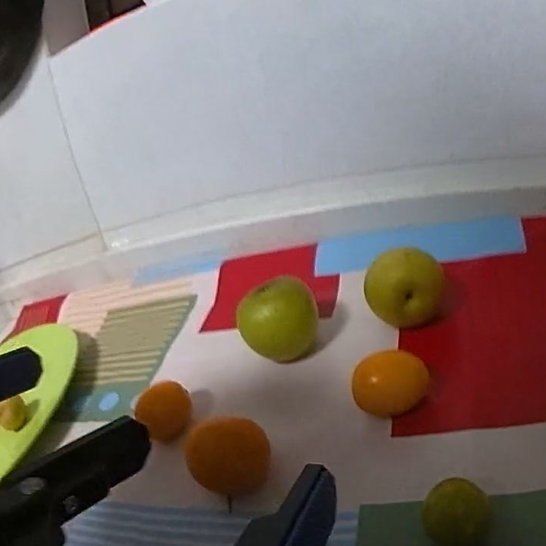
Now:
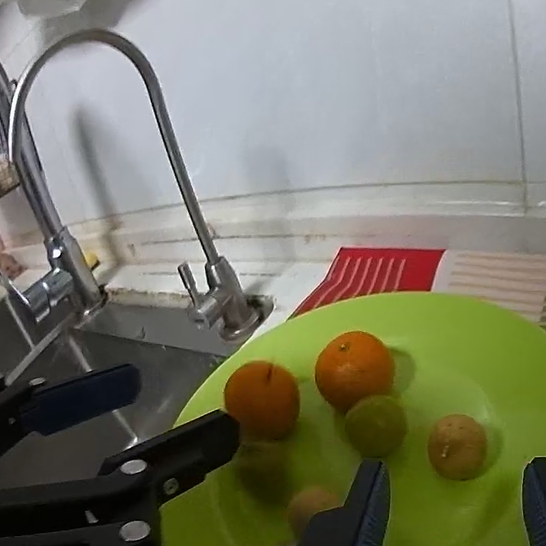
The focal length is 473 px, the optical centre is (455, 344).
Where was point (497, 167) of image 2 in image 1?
[85, 227]
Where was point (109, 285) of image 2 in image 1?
out of view
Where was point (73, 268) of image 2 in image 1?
out of view
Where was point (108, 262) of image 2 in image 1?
out of view
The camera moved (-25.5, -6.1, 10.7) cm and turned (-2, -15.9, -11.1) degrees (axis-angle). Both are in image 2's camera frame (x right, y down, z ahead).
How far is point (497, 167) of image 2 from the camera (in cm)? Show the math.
Match in image 1: (85, 227)
Lens distortion: too large to triangulate
Depth ≈ 31.7 cm
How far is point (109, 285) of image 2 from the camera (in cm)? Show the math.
Match in image 1: out of view, so can't triangulate
Depth ≈ 45.3 cm
